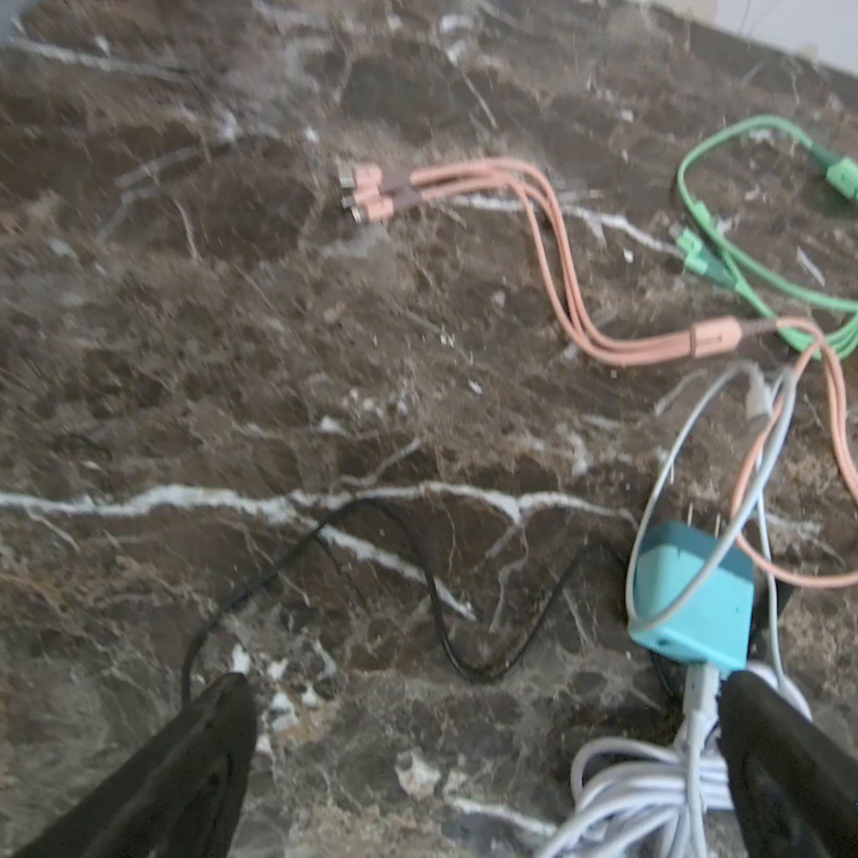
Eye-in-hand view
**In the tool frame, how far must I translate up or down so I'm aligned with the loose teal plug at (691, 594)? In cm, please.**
4.6 cm down

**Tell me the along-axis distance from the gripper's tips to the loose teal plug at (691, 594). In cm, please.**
7.5 cm

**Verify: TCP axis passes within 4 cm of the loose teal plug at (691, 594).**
nope

